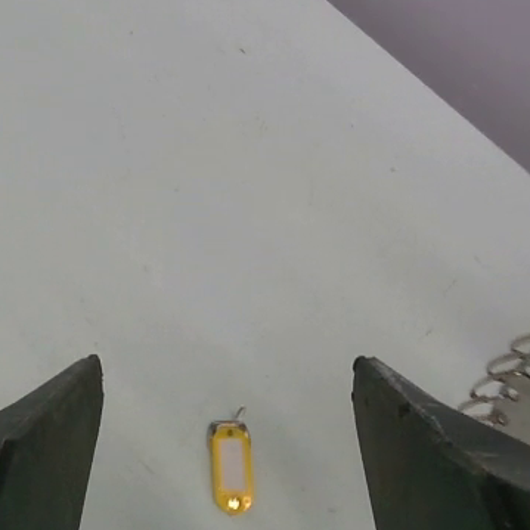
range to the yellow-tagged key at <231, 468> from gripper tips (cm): 19.5
